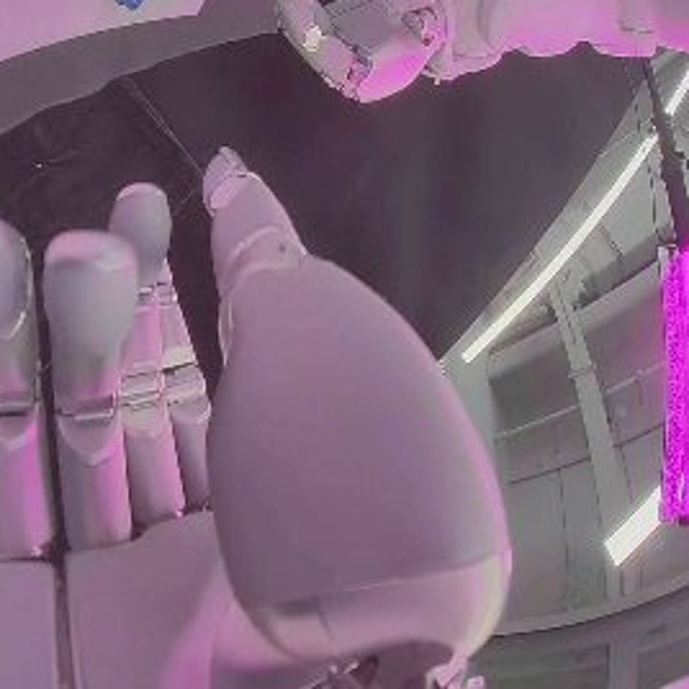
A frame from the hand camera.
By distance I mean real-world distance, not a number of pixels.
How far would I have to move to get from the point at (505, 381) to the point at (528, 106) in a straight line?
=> 238.2 centimetres
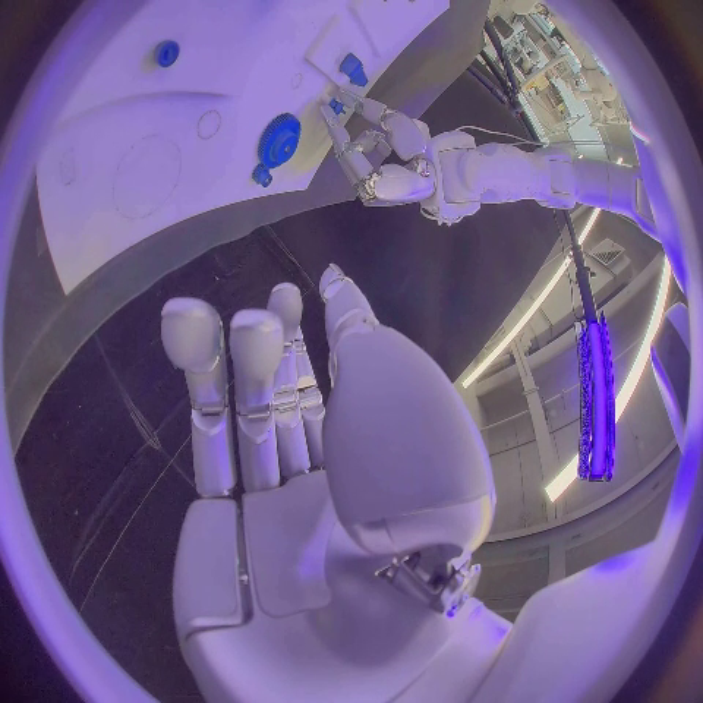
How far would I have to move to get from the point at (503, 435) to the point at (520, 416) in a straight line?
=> 30.8 centimetres
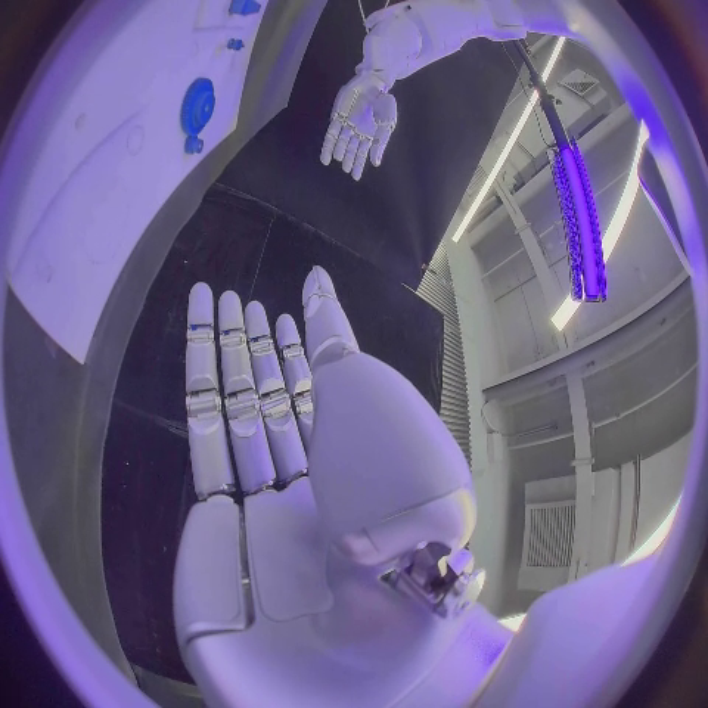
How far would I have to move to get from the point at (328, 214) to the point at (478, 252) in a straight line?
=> 258.2 centimetres
